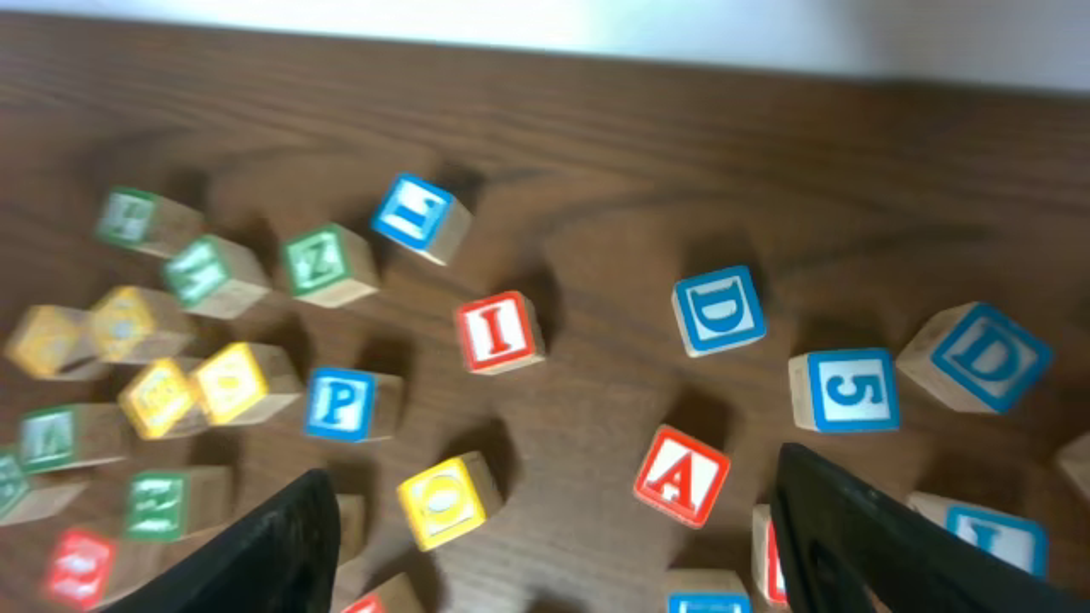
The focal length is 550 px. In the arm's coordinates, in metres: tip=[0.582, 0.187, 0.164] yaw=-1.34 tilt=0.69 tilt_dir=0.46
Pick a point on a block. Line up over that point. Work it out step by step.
Block: at (975, 358)
Where the gripper would land: (606, 464)
Gap right in the picture ≈ 0.140 m
Gap up in the picture ≈ 0.040 m
Picture right, in the arm's axes = (cos(yaw), sin(yaw)) = (cos(-1.34), sin(-1.34)) = (0.229, -0.973)
Picture up, in the arm's axes = (-sin(yaw), cos(yaw)) = (0.973, 0.229)
Move = gap right × picture right + gap up × picture up = 0.140 × (0.229, -0.973) + 0.040 × (0.973, 0.229) = (0.071, -0.127) m
Target = tip + move = (0.582, 0.187) + (0.071, -0.127) = (0.653, 0.060) m
Distance to move = √(0.071² + (-0.127)²) = 0.145 m
Lined up before moving (within 0.02 m)? 0.145 ≥ 0.02, so no
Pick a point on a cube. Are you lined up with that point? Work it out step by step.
Cube: at (717, 305)
Where the gripper would land: (606, 464)
Gap right in the picture ≈ 0.049 m
Gap up in the picture ≈ 0.064 m
Picture right, in the arm's axes = (cos(yaw), sin(yaw)) = (cos(-1.34), sin(-1.34)) = (0.229, -0.973)
Picture up, in the arm's axes = (-sin(yaw), cos(yaw)) = (0.973, 0.229)
Move = gap right × picture right + gap up × picture up = 0.049 × (0.229, -0.973) + 0.064 × (0.973, 0.229) = (0.073, -0.033) m
Target = tip + move = (0.582, 0.187) + (0.073, -0.033) = (0.655, 0.154) m
Distance to move = √(0.073² + (-0.033)²) = 0.080 m
Lined up (within 0.02 m)? 0.080 ≥ 0.02, so no
